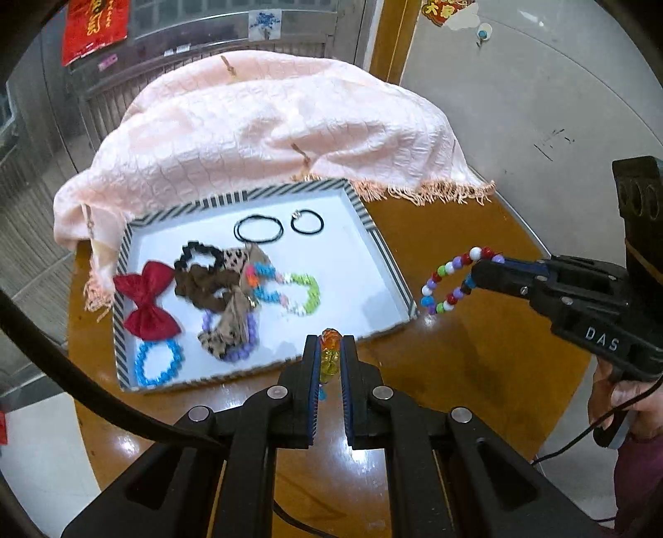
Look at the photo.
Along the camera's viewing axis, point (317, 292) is 11.5 inches out.
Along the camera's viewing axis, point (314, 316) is 11.0 inches out.
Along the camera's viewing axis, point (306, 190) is 13.9 inches out.
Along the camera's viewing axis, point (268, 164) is 13.7 inches out.
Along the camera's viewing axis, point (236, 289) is 10.1 inches out.
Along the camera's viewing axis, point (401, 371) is 10.4 inches out.
